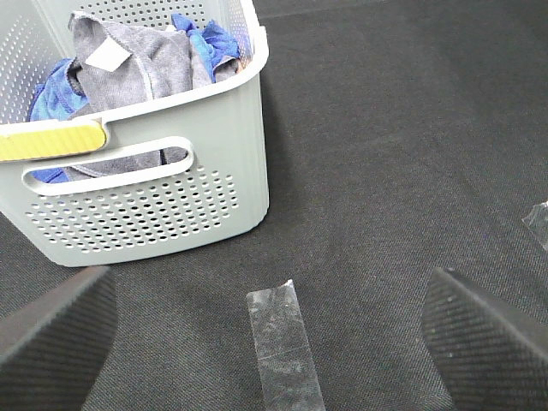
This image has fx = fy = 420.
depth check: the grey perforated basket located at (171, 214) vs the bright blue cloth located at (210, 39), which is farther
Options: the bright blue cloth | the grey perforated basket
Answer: the bright blue cloth
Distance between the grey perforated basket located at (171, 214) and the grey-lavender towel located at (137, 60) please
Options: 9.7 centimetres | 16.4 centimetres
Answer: 16.4 centimetres
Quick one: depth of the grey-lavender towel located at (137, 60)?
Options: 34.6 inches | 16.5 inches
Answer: 16.5 inches
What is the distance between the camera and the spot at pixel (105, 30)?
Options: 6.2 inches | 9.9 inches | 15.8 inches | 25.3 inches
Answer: 15.8 inches
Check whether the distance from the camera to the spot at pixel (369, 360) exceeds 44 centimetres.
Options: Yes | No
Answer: No
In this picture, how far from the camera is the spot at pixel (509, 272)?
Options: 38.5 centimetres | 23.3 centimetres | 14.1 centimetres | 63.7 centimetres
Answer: 38.5 centimetres
